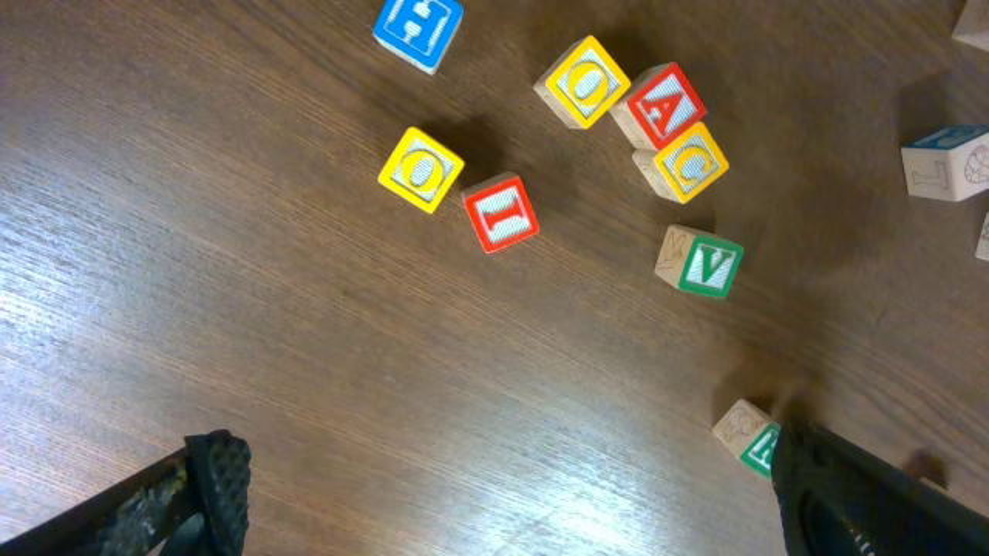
<question>Pick the item nearer the photo's left edge: the blue cube at (418, 25) or the green-faced cube at (699, 261)?</question>
<answer>the blue cube</answer>
<question>If you cropped inward from the left edge of this photo, which would be cut off first, the blue cube at (418, 25) or the green-faced cube at (699, 261)?</question>
<answer>the blue cube</answer>
